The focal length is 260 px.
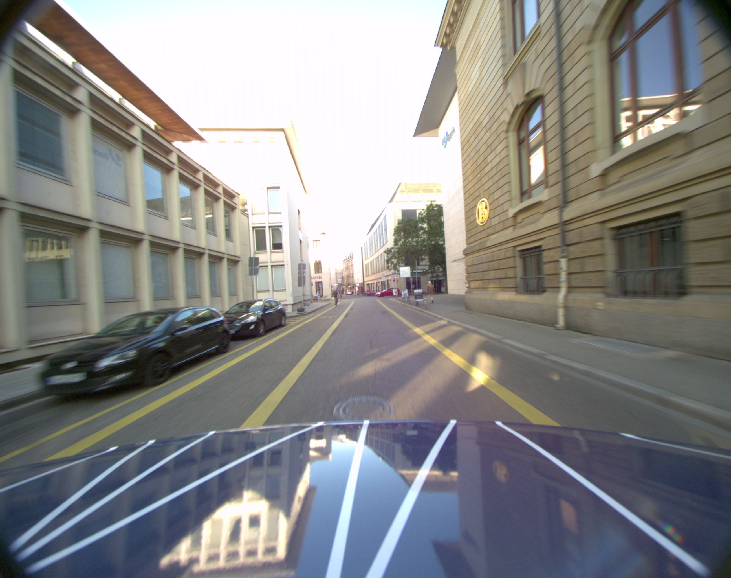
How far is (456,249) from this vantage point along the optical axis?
2960cm

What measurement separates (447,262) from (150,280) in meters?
29.5

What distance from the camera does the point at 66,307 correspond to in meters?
7.72

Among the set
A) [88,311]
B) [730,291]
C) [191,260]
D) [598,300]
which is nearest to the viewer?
[730,291]

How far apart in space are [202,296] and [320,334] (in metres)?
8.22

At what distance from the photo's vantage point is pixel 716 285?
4151 millimetres

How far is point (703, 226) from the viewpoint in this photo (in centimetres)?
428

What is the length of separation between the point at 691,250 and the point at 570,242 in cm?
251

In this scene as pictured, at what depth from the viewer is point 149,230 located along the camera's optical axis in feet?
35.8

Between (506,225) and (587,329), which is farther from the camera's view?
(506,225)

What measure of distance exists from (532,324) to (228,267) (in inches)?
683

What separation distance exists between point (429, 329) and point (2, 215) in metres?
12.4

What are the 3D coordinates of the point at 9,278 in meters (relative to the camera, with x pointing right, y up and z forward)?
(-8.79, 0.32, 6.31)

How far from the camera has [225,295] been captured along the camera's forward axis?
52.6ft

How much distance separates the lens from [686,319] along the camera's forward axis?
4.49m

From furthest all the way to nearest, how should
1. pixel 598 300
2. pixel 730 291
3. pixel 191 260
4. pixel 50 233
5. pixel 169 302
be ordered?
pixel 191 260, pixel 169 302, pixel 50 233, pixel 598 300, pixel 730 291

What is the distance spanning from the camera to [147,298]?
10.2 m

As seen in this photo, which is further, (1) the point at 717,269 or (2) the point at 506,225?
(2) the point at 506,225

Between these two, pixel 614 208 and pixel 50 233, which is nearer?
pixel 614 208

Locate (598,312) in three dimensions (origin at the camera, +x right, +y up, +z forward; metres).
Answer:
(5.56, -0.50, 6.15)

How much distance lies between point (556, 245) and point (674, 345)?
11.8ft

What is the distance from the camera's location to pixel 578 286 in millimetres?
6795

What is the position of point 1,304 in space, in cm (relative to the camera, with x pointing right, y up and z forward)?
(-891, -32, 626)
